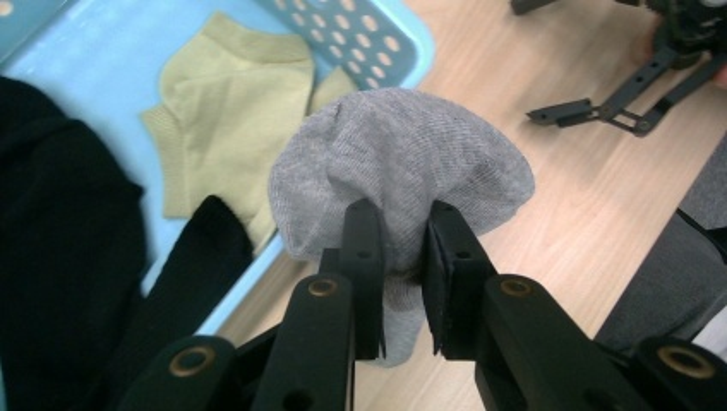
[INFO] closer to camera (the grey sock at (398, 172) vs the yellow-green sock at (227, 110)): the grey sock
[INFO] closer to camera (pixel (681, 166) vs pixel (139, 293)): pixel (139, 293)
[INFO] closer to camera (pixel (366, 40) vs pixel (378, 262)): pixel (378, 262)
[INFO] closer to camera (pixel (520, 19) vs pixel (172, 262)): pixel (172, 262)
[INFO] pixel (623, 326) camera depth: 0.358 metres
